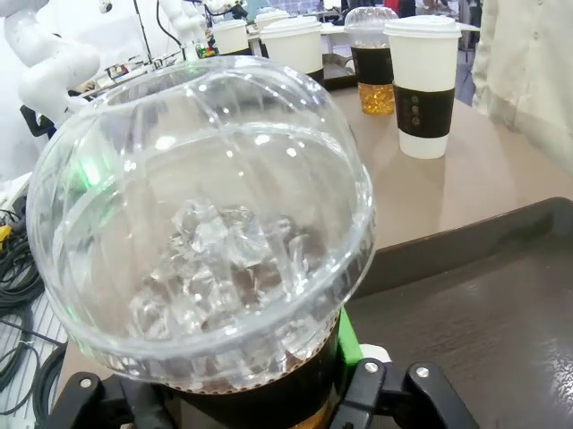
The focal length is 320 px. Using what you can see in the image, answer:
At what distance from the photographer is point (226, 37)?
0.680 m

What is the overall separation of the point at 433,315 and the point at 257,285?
17.8 centimetres

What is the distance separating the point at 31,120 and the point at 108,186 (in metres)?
3.404

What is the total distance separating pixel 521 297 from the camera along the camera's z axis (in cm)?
19.3

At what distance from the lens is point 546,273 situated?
201 mm

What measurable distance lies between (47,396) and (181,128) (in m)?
0.490

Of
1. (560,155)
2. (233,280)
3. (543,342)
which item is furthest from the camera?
(560,155)

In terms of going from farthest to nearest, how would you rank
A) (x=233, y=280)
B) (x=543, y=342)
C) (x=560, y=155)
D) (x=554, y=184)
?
(x=560, y=155) > (x=554, y=184) > (x=543, y=342) > (x=233, y=280)

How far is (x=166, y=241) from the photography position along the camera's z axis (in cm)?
7.4

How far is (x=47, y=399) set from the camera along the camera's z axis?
0.324 meters

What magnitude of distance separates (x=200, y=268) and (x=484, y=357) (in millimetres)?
191

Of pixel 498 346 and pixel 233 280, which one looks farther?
pixel 498 346

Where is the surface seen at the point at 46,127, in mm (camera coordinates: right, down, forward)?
(-2236, -888, 2330)

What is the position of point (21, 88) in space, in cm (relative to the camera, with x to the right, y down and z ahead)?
(-63.7, -32.1, 53.7)

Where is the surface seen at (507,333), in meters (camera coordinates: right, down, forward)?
(0.150, 0.075, 0.176)

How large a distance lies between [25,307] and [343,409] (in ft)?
2.214

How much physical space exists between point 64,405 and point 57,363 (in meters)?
0.438

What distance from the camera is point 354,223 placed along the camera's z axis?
0.253ft

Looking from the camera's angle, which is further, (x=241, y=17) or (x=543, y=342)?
(x=241, y=17)

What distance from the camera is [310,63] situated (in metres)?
0.410

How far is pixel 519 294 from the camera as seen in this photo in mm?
195

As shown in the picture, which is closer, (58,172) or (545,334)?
(58,172)

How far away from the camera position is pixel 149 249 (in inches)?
2.86
